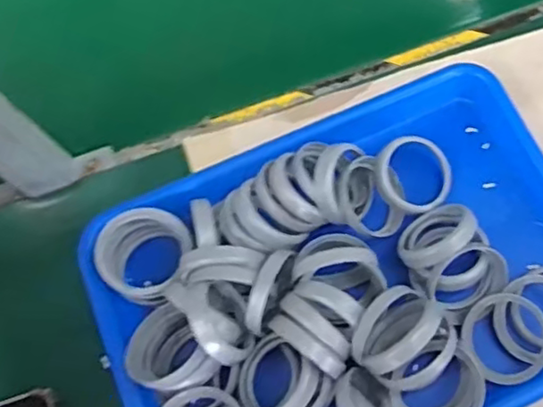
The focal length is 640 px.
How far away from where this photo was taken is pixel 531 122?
499 millimetres

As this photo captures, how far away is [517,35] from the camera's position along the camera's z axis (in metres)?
0.520

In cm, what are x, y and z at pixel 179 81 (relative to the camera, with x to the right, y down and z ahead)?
(-10.3, -14.8, 81.2)

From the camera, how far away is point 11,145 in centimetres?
46.9

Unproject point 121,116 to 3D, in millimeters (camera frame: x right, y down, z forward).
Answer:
(-169, -105, 820)

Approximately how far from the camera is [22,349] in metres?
0.523

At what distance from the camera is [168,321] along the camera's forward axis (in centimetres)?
47.9

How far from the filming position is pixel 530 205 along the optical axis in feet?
1.518

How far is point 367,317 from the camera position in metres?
0.411

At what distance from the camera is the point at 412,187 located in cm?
49.3

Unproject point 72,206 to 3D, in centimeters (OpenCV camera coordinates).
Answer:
(-14.4, 0.1, 53.8)

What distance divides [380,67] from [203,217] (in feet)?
0.683

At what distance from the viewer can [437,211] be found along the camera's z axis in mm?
458
